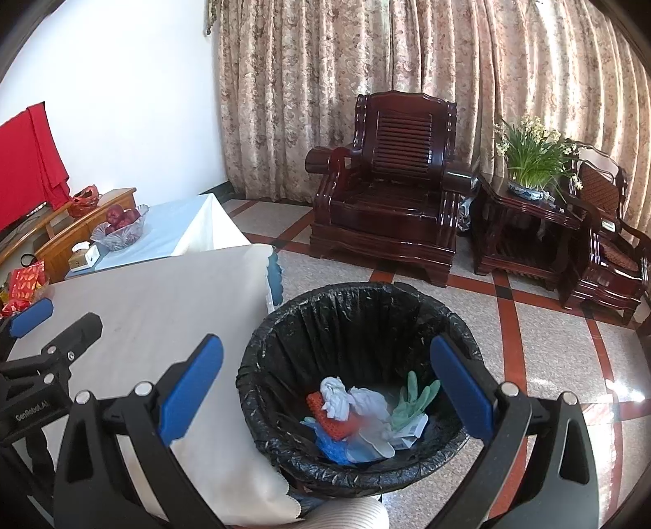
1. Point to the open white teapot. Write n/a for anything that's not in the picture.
n/a
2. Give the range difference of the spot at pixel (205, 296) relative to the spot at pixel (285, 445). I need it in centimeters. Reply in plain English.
by 26.4 centimetres
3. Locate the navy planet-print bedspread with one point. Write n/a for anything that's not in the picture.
n/a
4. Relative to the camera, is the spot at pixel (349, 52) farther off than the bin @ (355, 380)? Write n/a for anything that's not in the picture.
yes
